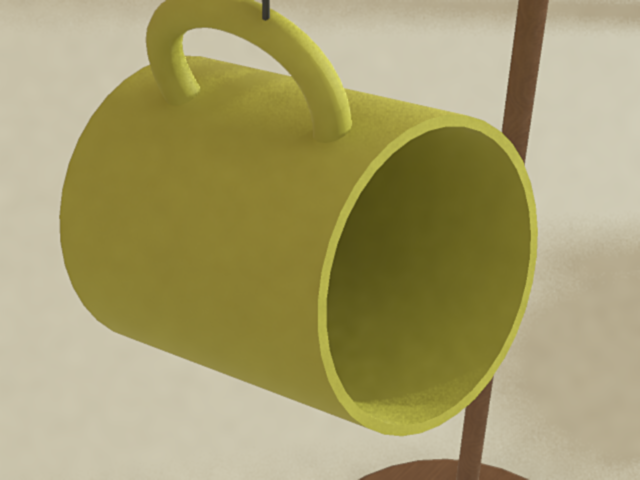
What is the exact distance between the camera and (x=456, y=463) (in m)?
0.953

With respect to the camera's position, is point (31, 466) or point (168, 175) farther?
point (31, 466)

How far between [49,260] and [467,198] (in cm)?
53.0

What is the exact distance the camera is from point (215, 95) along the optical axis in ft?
1.749

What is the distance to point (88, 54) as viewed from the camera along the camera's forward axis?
1.143 m

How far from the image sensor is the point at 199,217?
0.510 meters

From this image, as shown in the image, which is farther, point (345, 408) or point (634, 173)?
point (634, 173)

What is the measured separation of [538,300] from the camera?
1.034m

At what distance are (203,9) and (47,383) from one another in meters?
0.526

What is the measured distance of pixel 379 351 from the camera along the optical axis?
558 mm

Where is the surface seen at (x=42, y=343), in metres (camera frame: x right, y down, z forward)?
(-0.142, 0.053, 1.012)

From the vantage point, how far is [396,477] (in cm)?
94.8

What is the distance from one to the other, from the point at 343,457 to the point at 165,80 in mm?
467

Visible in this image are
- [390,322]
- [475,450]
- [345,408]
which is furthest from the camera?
[475,450]

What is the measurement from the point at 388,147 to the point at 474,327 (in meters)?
0.080

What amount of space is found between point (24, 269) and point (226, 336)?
0.545m

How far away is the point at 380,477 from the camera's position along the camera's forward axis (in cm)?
94.7

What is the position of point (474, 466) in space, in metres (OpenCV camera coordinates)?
(0.064, 0.093, 0.811)

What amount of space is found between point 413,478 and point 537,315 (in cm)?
13.0

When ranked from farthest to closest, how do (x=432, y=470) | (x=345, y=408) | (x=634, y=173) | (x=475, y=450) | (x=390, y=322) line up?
1. (x=634, y=173)
2. (x=432, y=470)
3. (x=475, y=450)
4. (x=390, y=322)
5. (x=345, y=408)

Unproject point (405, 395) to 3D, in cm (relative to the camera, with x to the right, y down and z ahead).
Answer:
(2.3, 4.2, 53.7)

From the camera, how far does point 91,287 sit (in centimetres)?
55.0

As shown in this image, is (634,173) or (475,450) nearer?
(475,450)
